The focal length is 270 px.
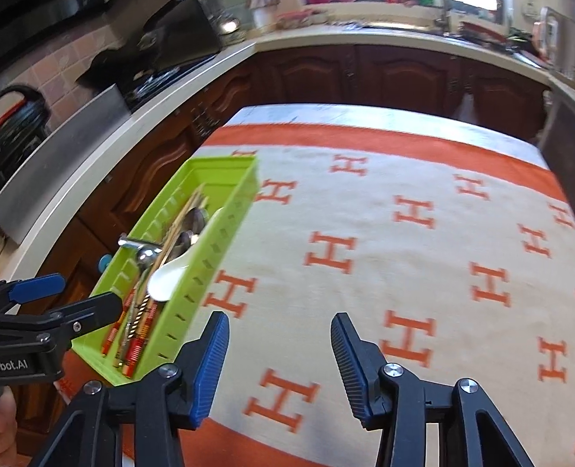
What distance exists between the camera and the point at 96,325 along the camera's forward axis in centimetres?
11.0

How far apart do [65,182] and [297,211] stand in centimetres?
41.9

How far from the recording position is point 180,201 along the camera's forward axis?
35.8cm

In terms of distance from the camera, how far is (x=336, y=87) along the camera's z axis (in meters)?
0.85

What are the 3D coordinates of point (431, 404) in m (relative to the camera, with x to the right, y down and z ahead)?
(0.046, 0.052, 0.061)

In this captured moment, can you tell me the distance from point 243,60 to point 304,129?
518mm

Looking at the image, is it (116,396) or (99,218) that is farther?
(99,218)

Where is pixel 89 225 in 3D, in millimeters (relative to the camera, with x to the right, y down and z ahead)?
(-359, -22, 383)

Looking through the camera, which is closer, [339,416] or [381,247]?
[339,416]

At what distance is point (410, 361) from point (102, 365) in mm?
294

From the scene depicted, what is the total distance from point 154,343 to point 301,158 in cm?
31.5

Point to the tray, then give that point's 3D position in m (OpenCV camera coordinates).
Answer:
(190, 304), at (-0.096, 0.070, 0.242)

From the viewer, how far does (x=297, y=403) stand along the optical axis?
0.593 ft

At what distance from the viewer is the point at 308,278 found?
0.839 ft

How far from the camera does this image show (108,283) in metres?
0.25

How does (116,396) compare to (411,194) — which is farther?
(411,194)

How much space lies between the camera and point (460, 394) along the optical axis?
0.192 ft

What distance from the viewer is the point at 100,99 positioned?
1.254ft
